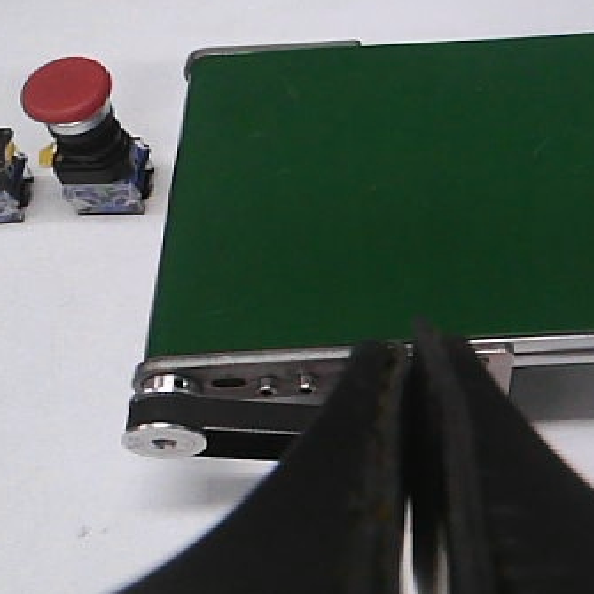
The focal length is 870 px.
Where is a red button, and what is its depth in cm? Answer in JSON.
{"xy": [68, 89], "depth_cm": 37.6}
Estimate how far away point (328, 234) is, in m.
0.333
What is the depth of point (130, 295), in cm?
40.1
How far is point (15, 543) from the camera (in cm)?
33.5
